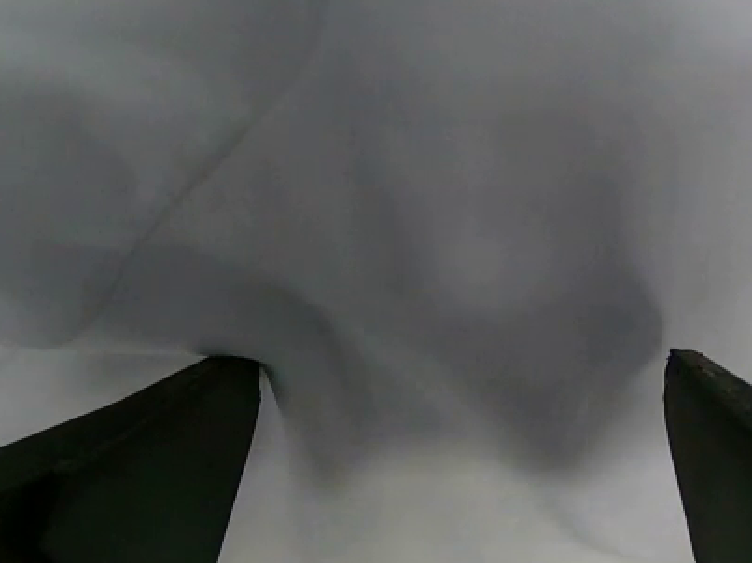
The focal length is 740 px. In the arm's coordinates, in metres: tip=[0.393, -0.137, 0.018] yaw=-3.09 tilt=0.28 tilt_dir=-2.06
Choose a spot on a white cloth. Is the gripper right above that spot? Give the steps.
White cloth: pixel (728, 92)
Going straight down, the gripper lands at: (456, 353)
Error right in the picture ≈ 0.047 m
Error up in the picture ≈ 0.056 m
Picture right, in the arm's axes = (cos(yaw), sin(yaw)) = (cos(-3.09), sin(-3.09)) = (-0.999, -0.052)
Picture up, in the arm's axes = (-sin(yaw), cos(yaw)) = (0.052, -0.999)
Move = error right * picture right + error up * picture up = 0.047 * (-0.999, -0.052) + 0.056 * (0.052, -0.999) = (-0.044, -0.058) m
Goal = tip + move = (0.393, -0.137) + (-0.044, -0.058) = (0.349, -0.195) m
Length of the move = sqrt((-0.044)^2 + (-0.058)^2) = 0.073 m
Lined up (within 0.02 m)? 0.073 >= 0.02, so no
